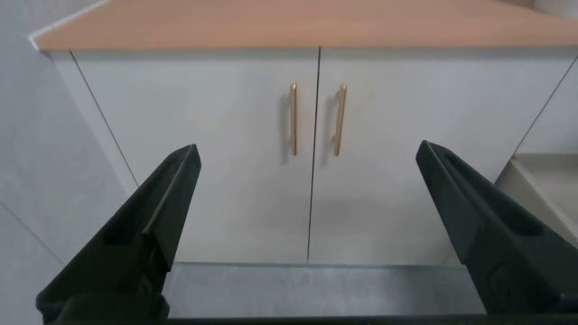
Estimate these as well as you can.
Operator: How far is the surface at [128, 171] from where the picture was taken? Tell me briefly.
Robot: Its depth is about 0.630 m.
Operator: What distance separates the surface at [478, 73] from the camera? Tell me briefly.
Robot: That's 0.455 m.
Operator: I want the one farther from the camera, the surface at [15, 126] or the surface at [522, 189]. Tell me briefly.
Robot: It would be the surface at [522, 189].
Operator: Guess how far the surface at [16, 264] is from the lens. Tell me briefly.
Robot: Close to 0.421 m.
Operator: The surface at [15, 126] and the surface at [128, 171]: distance? Tell me briefly.
Robot: My estimate is 0.231 m.
